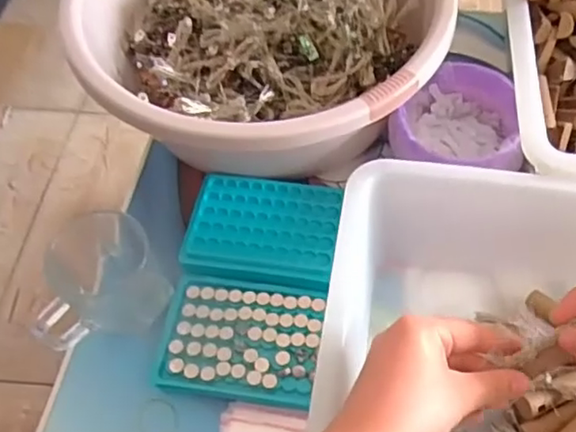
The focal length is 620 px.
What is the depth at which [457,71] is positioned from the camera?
54.0 cm

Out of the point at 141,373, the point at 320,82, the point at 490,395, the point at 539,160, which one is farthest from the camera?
the point at 320,82

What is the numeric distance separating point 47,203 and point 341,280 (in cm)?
97.4

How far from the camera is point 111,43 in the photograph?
1.937 feet

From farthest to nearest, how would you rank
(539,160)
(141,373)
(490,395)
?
(141,373)
(539,160)
(490,395)

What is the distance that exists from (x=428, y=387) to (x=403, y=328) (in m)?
0.037

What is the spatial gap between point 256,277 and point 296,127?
125mm

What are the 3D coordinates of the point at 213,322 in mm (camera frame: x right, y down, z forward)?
(-59, 85, 497)

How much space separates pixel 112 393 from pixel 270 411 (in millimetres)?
122

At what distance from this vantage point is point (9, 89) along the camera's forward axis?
1.420 metres

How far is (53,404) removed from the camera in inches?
19.16

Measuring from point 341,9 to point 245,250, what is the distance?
0.753 ft

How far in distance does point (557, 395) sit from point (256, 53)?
381mm

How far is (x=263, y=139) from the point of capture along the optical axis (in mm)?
502

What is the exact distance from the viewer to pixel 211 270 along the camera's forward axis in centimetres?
51.3

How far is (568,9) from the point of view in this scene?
0.520 meters

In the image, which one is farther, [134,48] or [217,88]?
[134,48]

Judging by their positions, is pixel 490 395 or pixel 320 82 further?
pixel 320 82

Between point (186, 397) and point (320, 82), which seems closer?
point (186, 397)

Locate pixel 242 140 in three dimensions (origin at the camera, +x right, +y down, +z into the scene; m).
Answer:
(-0.035, -0.060, 0.505)

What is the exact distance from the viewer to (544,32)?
0.519 m

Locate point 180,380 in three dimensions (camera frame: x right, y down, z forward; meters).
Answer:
(-0.082, 0.127, 0.480)

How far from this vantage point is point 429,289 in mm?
523
